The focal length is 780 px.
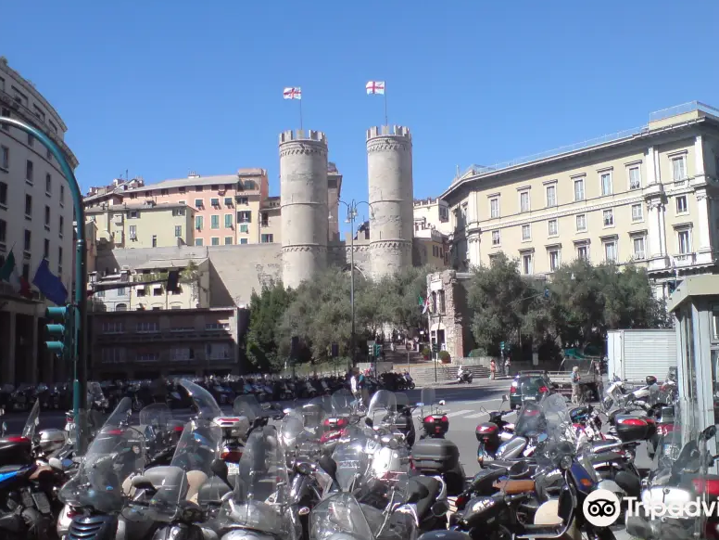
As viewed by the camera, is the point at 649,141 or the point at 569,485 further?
the point at 649,141

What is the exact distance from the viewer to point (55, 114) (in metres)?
52.4

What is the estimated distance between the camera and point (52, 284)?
24.6 m

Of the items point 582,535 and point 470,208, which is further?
point 470,208

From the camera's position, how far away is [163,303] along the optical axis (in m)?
71.3

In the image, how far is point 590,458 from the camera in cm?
720

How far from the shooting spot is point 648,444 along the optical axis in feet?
36.1

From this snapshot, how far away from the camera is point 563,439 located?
771 centimetres

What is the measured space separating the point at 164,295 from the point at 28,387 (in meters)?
41.5

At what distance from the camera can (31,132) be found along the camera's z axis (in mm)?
10140

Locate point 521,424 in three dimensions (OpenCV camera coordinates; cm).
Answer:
(181, 173, 866)

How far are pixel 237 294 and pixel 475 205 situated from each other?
25418mm

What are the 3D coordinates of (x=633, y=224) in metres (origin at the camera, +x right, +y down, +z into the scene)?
(20.38, -3.41, 57.31)

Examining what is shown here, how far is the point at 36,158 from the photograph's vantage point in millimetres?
47110

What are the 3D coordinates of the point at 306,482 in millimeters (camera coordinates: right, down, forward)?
(-409, 1630, 5976)

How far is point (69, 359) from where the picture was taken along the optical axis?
11009mm

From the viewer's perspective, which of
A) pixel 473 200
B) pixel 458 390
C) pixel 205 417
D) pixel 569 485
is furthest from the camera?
pixel 473 200

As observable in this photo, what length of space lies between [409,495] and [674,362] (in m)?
22.2

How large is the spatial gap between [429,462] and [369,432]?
697 millimetres

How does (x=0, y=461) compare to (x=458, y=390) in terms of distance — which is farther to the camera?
(x=458, y=390)

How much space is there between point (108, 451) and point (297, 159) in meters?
72.5

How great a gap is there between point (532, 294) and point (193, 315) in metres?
27.2

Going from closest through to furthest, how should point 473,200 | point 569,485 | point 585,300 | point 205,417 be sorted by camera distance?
point 569,485
point 205,417
point 585,300
point 473,200
